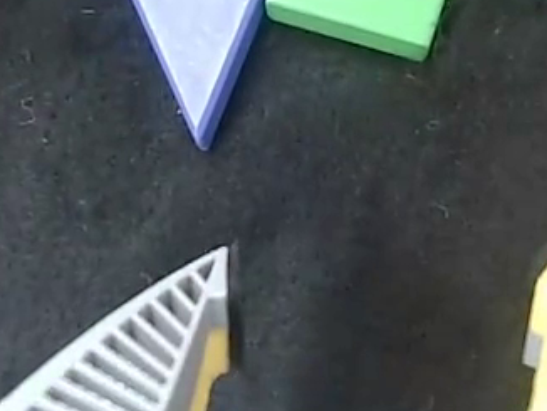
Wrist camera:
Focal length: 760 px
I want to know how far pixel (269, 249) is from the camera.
167 millimetres
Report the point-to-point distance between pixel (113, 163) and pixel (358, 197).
55 millimetres
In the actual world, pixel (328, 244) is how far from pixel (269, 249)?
13 millimetres
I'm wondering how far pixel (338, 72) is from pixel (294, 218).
34 millimetres
